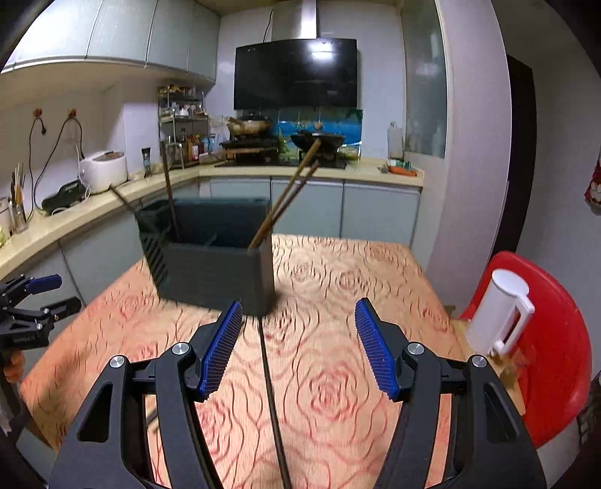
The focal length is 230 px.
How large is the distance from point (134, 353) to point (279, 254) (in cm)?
36.2

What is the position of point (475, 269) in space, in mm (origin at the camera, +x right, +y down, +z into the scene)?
(791, 101, 811)

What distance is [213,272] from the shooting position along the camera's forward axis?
30.7 cm

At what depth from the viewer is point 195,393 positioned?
0.191ft

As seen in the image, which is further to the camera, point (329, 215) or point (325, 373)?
point (329, 215)

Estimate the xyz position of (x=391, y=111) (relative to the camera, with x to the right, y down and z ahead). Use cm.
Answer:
(63.9, -93.2, 130.1)

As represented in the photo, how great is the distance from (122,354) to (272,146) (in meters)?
1.39

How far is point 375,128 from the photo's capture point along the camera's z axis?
1386 mm

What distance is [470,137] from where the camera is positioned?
0.61 metres

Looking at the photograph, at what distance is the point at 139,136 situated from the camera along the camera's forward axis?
105.1cm

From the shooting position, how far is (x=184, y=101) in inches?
49.16

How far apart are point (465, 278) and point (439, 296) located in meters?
0.15

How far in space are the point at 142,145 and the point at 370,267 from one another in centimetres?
145.0

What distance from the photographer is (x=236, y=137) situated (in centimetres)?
127.7

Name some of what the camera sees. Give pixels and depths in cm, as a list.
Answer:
- bench [375,270]: 45.5 cm
- grey utensil holder [210,270]: 30.6 cm

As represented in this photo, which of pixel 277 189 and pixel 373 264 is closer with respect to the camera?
pixel 373 264

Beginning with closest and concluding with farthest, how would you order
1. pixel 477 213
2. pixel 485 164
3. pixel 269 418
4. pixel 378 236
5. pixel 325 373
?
pixel 269 418 < pixel 325 373 < pixel 485 164 < pixel 477 213 < pixel 378 236

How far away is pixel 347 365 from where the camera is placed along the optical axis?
25.9 centimetres
